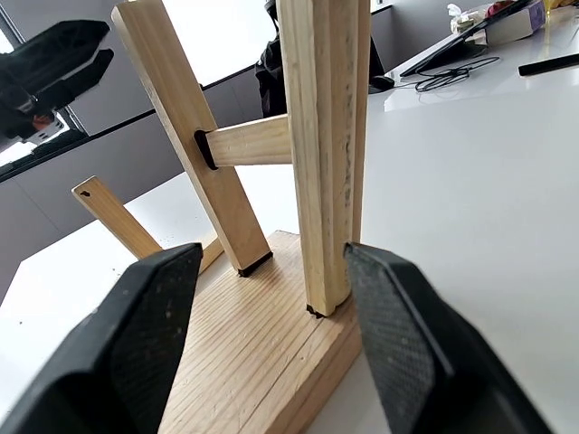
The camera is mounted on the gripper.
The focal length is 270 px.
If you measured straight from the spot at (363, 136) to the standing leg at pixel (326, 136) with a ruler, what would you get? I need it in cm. About 2.5 centimetres apart.
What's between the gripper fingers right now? An upright wooden post is between the black fingers, though it's not clear whether they're touching it.
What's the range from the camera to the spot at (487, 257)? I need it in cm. Approximately 19.1 centimetres.
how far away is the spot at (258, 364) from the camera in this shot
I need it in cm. About 16.5 centimetres from the camera.
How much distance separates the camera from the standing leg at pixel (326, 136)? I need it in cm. About 12.2 centimetres.
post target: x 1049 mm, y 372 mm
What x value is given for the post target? The post target's x value is 1049 mm.
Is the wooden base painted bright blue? No, the base is bare, natural-looking wood.
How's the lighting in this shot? It's brightly lit, with the white tabletop looking washed out in places.
